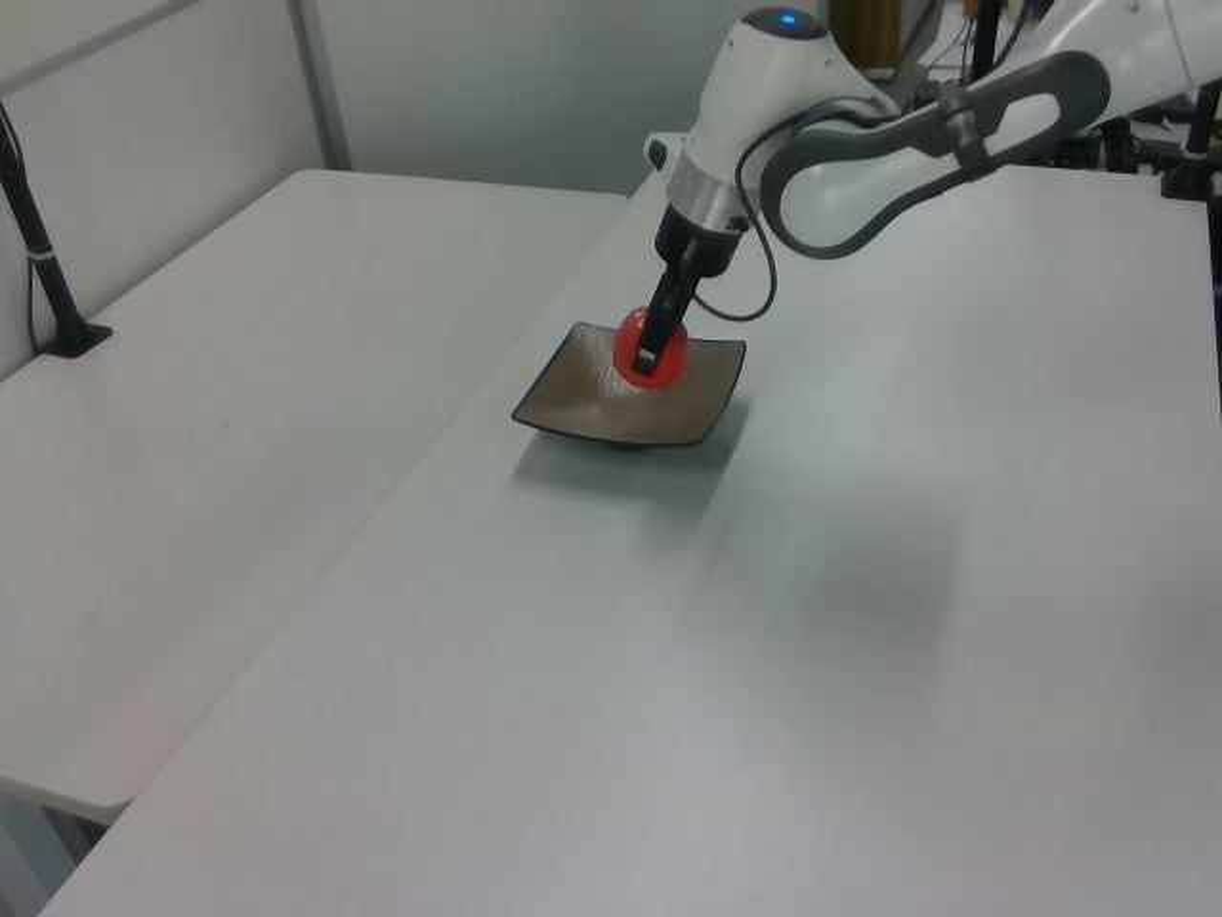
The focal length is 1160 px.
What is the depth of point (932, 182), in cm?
87.4
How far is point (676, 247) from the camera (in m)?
1.060
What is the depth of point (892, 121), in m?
0.959
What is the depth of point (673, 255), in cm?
106.6
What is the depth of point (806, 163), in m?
0.887
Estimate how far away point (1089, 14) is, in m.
0.828
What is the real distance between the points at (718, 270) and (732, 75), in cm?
18.8
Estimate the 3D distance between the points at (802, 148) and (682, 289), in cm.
22.0
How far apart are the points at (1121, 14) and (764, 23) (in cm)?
26.6
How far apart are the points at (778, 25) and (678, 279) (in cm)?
24.1
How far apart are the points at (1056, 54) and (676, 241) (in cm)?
35.7
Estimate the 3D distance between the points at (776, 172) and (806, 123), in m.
0.066
